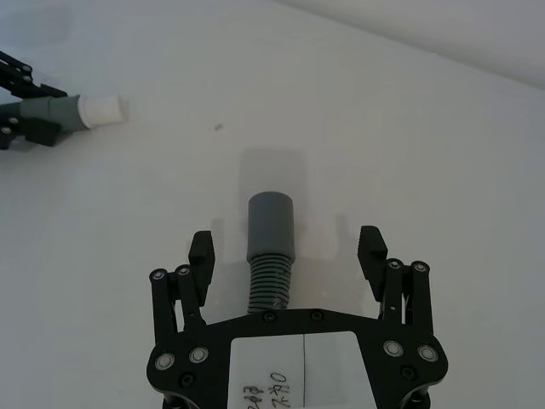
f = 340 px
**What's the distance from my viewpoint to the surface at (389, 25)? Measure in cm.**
29.9

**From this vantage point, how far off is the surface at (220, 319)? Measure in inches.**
7.4

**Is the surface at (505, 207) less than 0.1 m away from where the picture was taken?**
No.

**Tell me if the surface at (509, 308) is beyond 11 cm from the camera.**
Yes.

